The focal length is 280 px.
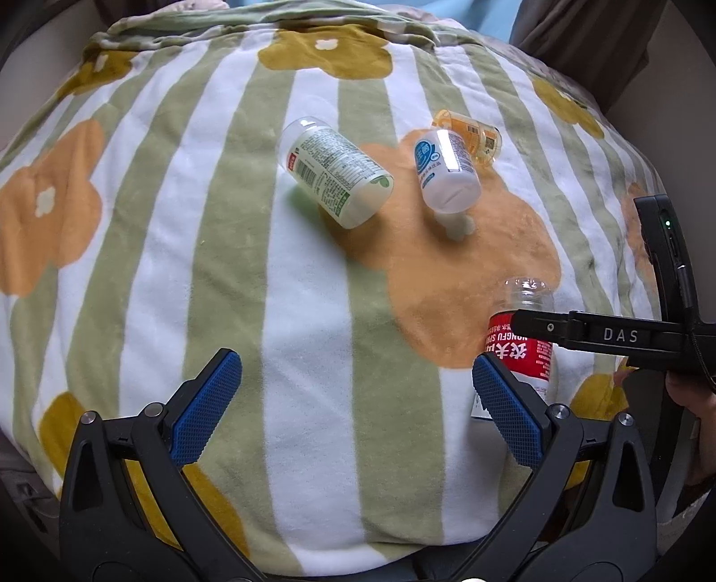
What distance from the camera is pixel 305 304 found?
0.22 m

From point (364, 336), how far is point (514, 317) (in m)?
0.12

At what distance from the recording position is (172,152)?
10.25 inches

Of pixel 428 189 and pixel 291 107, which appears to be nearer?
pixel 428 189

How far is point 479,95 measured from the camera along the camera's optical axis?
381 mm

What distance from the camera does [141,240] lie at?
217 mm

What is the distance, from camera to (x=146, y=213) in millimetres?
228

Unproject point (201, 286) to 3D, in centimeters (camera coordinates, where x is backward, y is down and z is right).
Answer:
(-21.1, 1.1, -13.6)

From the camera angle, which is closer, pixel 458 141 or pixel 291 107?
pixel 458 141

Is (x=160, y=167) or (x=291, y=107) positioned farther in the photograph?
(x=291, y=107)

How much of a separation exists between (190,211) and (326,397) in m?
0.22

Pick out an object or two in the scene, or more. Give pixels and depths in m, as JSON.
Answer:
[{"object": "blue label", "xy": [445, 172], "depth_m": 0.233}]

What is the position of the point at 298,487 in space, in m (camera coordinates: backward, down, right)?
(-0.160, 0.162, -0.046)

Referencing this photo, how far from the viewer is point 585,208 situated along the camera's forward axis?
33.1cm

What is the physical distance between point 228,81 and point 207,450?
46.4 centimetres

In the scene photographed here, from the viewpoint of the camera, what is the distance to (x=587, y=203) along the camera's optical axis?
0.34 m

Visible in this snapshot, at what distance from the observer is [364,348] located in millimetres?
211

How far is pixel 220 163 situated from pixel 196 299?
157 mm
